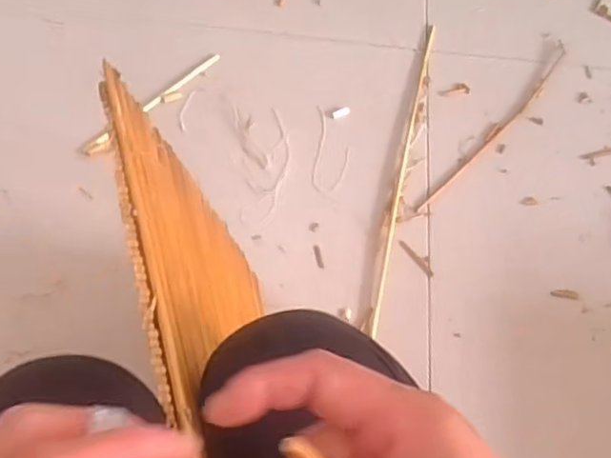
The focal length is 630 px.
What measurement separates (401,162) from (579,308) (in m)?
0.316

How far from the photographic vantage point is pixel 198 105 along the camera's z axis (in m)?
0.940

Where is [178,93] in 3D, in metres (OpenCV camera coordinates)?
(-0.183, -0.195, 0.945)

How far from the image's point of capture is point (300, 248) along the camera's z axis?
84.3cm

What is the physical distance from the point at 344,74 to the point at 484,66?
0.223 m

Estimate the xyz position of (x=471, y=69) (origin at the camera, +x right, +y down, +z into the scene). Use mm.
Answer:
(260, -249, 988)

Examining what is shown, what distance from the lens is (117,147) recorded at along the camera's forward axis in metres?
0.421

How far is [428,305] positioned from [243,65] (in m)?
0.458

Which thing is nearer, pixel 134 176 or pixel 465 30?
pixel 134 176

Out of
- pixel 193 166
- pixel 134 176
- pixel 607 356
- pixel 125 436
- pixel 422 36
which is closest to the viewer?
pixel 125 436

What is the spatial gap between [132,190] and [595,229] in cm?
66.1

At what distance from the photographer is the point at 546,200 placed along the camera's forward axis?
2.822 ft

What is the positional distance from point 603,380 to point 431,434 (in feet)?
2.241

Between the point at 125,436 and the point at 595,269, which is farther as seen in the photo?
the point at 595,269

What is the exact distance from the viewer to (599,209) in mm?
849

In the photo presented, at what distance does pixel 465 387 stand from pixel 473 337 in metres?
0.068

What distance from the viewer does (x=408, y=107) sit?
95.3cm

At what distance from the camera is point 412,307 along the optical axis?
808mm

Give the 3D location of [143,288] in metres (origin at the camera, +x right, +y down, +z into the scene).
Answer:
(-0.095, 0.036, 0.375)

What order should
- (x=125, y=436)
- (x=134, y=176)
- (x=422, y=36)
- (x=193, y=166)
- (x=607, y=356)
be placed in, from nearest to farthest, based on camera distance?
1. (x=125, y=436)
2. (x=134, y=176)
3. (x=607, y=356)
4. (x=193, y=166)
5. (x=422, y=36)

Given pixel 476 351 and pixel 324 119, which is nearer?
pixel 476 351

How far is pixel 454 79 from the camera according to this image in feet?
3.211

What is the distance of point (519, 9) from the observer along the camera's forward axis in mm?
1049
